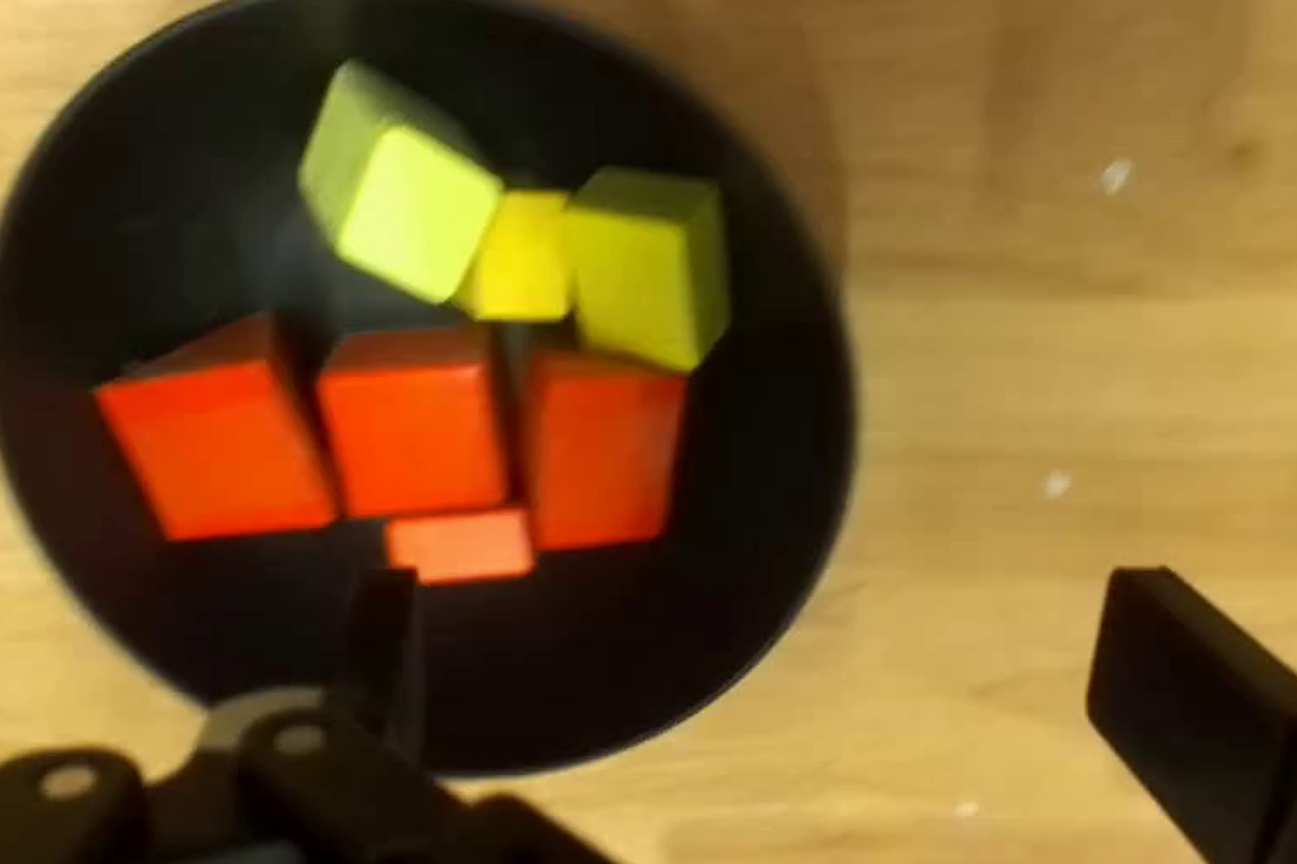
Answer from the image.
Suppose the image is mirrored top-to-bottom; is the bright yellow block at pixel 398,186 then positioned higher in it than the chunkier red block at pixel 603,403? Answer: No
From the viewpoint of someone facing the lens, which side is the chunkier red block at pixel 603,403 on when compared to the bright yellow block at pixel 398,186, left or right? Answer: Left
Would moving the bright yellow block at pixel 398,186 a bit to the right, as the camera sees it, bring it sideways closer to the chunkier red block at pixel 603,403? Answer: Yes
